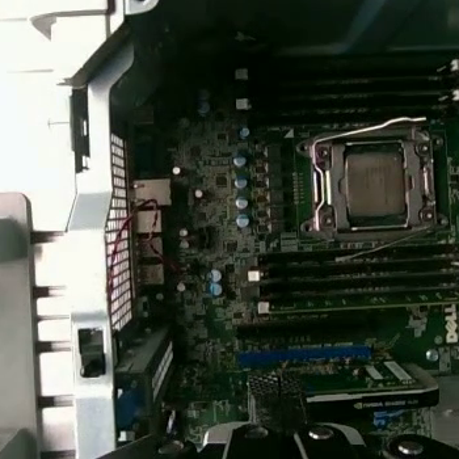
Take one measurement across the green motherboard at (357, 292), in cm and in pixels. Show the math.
True span ≈ 25.0 cm
Opposite edges: (345, 72), (365, 437)
Apparent span = √((365 − 345)² + (437 − 72)²) = 366 px
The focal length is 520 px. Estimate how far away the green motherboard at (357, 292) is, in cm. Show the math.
Distance = focal length × true span ÷ apparent span = 520 × 25.0 ÷ 366 = 35.5 cm
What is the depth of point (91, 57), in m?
0.22
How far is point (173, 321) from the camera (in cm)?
35.7
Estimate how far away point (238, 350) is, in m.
0.36
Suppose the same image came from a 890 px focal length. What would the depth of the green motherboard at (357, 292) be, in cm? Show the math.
Distance = focal length × true span ÷ apparent span = 890 × 25.0 ÷ 366 = 60.8 cm
